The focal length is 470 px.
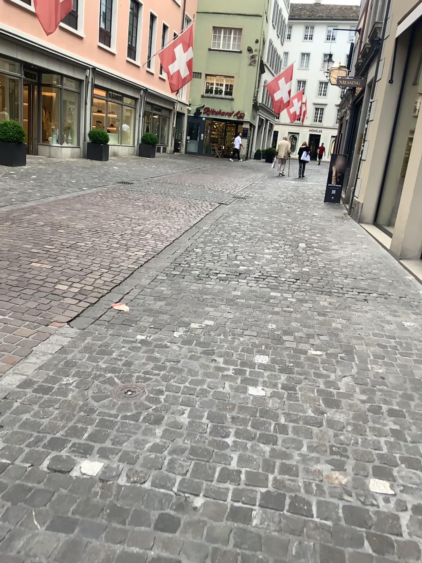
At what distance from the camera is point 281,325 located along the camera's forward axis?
360 cm

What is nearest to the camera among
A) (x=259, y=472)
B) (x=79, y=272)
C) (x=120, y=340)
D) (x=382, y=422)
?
(x=259, y=472)

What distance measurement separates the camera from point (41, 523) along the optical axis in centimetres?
162

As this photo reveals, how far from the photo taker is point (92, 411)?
2273 mm

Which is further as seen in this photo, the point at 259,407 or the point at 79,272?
the point at 79,272

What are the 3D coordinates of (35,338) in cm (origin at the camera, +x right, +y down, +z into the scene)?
(-113, 41, 301)

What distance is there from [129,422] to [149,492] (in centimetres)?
46

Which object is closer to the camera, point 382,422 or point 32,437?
point 32,437

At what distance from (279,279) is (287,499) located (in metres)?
3.07

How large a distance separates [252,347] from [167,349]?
58 cm

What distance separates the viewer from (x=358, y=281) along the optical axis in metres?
4.86

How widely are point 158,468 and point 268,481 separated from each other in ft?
1.48

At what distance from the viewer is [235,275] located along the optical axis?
15.8ft

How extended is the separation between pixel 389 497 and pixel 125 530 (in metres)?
1.04

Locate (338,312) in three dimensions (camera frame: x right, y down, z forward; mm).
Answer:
(1084, 312, 3949)

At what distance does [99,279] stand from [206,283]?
1.01 meters

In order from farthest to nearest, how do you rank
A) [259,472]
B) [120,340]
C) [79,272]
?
[79,272]
[120,340]
[259,472]

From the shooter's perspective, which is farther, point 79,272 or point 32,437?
point 79,272

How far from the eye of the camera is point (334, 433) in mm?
2252

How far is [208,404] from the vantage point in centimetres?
241

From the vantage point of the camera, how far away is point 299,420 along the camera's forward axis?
2.34m

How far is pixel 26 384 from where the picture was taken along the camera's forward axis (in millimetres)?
2477

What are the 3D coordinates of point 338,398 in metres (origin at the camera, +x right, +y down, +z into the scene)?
(0.71, 0.68, 2.58)
